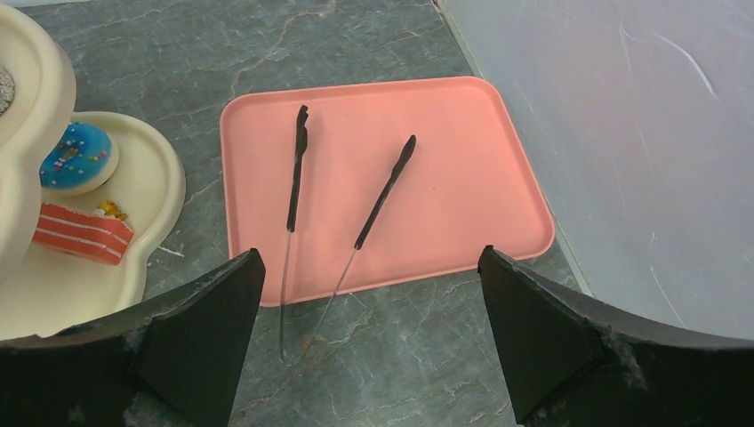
Operator: If you swept your gaze across the photo from one side edge to the other, which edge, right or left, should you start from to reach the blue doughnut as late as possible?
Robot: right
Operator: To hide the blue doughnut, which half of the photo should you cover, the right or left?
Robot: left
